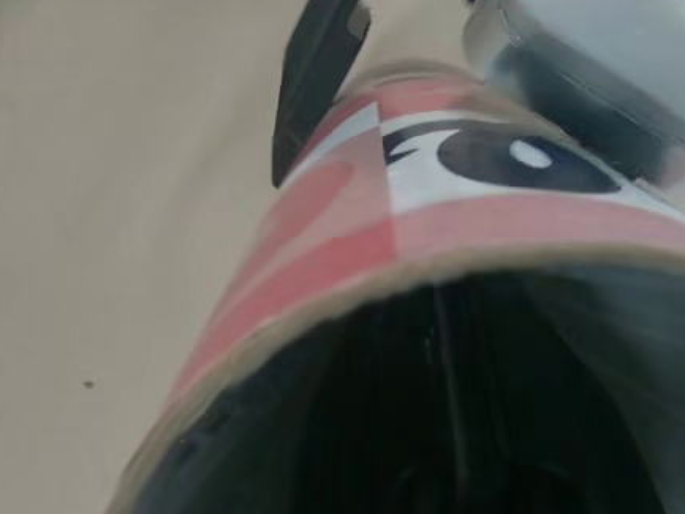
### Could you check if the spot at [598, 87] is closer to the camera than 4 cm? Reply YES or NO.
NO

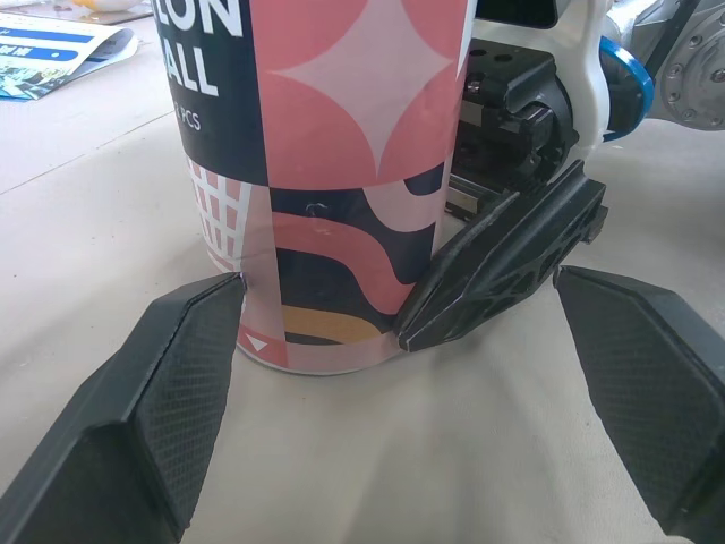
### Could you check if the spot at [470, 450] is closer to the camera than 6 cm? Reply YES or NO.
NO

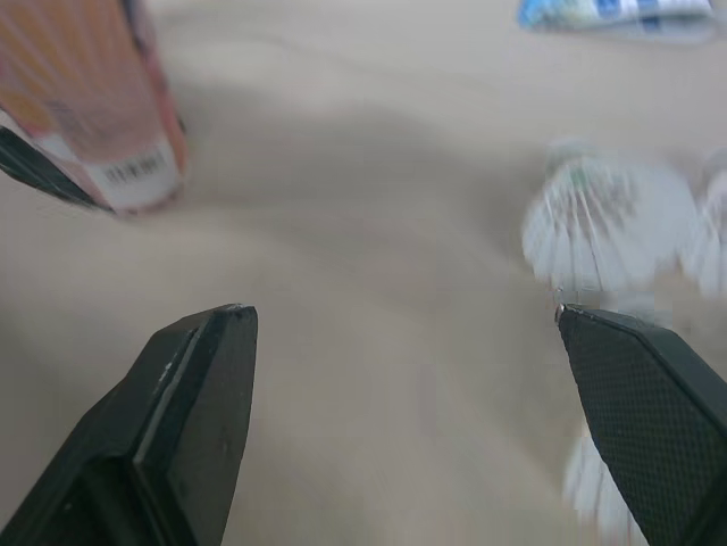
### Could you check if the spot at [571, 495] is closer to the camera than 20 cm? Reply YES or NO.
YES

